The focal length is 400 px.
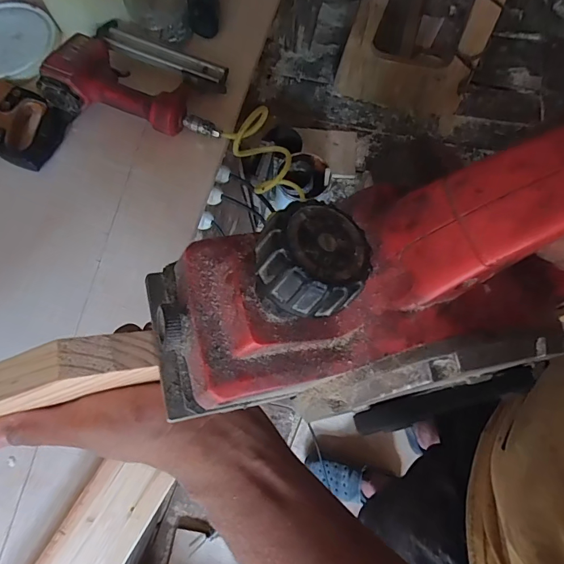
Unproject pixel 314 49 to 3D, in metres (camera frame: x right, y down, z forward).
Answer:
(0.142, -1.012, 1.724)

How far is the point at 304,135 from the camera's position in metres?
1.51

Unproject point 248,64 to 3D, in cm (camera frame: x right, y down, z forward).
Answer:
(-5.6, -36.0, 65.7)

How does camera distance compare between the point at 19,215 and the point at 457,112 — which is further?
the point at 457,112

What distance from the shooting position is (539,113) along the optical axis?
5.204 feet

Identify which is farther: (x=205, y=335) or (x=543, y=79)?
(x=543, y=79)

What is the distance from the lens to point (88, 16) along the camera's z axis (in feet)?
2.05

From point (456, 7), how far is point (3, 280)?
212.2 cm

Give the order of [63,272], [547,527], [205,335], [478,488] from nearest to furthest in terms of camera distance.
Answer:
[205,335]
[547,527]
[478,488]
[63,272]

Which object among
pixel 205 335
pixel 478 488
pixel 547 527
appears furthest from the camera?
pixel 478 488

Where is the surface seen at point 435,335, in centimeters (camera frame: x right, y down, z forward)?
(6.0, 2.1, 15.6)

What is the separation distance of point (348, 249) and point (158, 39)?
25.64 inches

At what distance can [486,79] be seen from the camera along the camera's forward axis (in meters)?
1.70

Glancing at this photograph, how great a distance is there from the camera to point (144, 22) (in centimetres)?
62.0

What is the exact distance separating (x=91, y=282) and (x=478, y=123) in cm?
163.4

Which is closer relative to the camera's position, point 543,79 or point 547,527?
point 547,527

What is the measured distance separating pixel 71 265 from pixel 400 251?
1.670 ft

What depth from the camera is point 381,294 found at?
16.6 centimetres

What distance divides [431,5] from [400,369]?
7.092ft

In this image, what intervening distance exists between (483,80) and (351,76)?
0.60 metres

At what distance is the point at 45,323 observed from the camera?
0.51 meters

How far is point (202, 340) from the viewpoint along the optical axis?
0.17 metres

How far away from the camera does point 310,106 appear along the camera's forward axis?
5.370 ft
